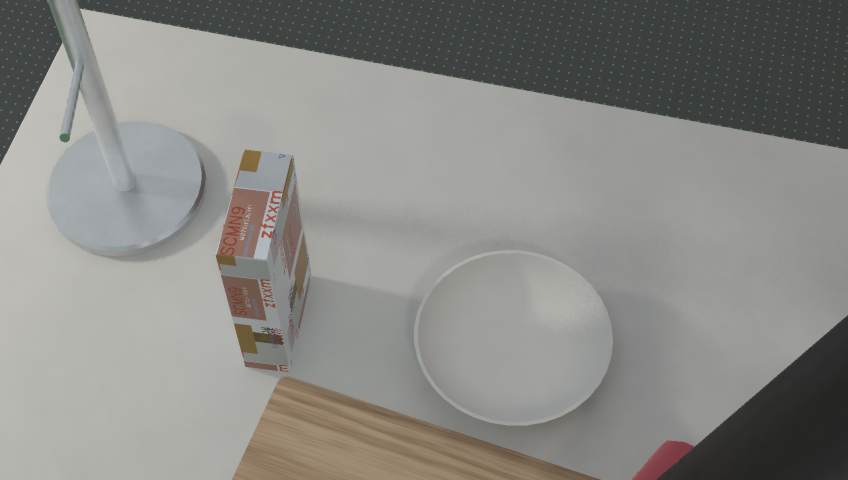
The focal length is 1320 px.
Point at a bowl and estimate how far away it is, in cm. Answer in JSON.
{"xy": [513, 337], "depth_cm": 108.2}
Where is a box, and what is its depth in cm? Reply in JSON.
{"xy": [265, 260], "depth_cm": 92.3}
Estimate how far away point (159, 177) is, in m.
1.158
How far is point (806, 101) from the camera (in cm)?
224.6
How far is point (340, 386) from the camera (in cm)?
106.4
